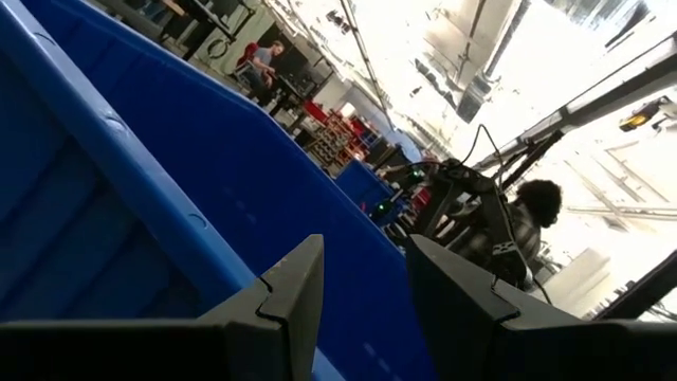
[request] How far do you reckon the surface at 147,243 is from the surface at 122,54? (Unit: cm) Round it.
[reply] 24 centimeters
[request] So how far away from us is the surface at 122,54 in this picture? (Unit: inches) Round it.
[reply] 12 inches
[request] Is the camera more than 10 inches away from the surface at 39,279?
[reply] no
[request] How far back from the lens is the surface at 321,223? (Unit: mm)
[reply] 576 millimeters
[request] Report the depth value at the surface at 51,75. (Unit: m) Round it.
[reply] 0.16 meters
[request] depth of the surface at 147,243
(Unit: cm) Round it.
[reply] 16 centimeters
